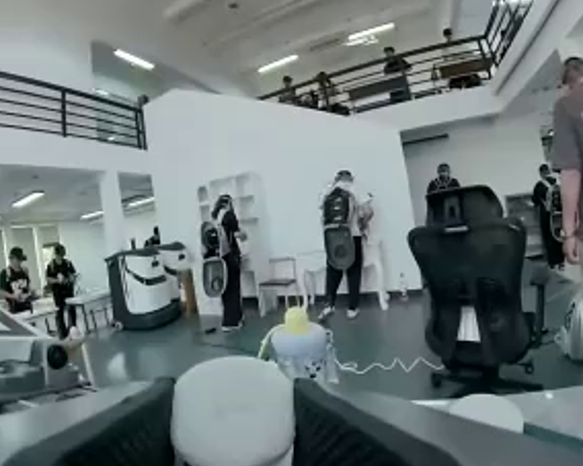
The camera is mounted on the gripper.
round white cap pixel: (235, 413)
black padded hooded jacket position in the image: no black padded hooded jacket visible
